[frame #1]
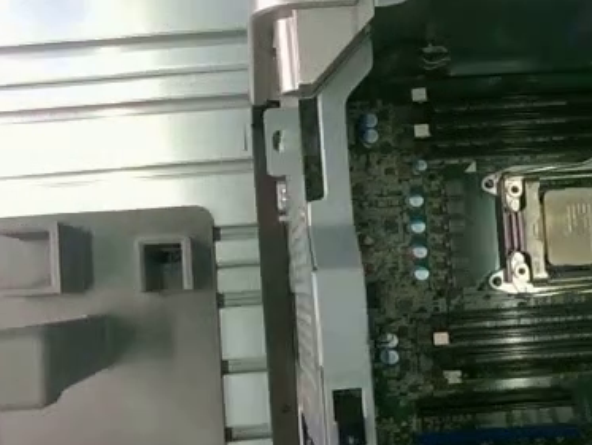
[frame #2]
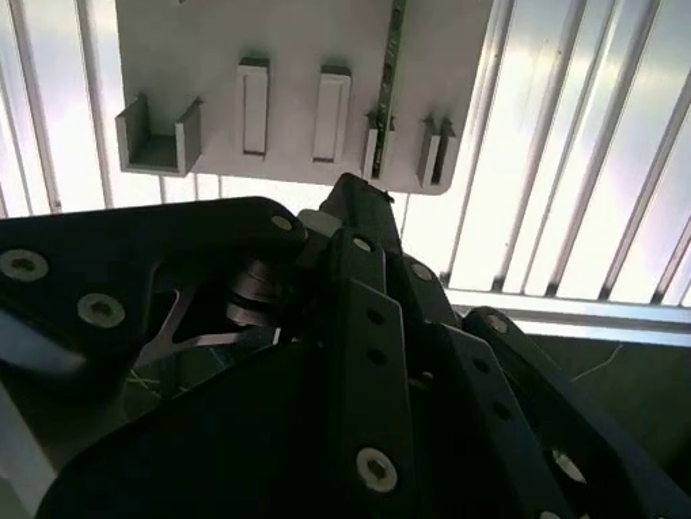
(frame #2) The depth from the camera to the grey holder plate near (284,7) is 29 cm.
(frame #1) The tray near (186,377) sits 36 cm from the camera.
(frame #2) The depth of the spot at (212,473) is 6 cm.
